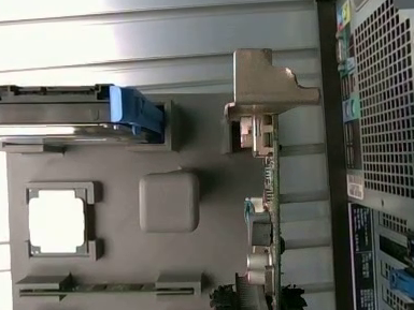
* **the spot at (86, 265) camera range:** 35.1 centimeters
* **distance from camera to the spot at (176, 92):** 35.6 centimeters
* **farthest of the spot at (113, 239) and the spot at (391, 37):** the spot at (113, 239)
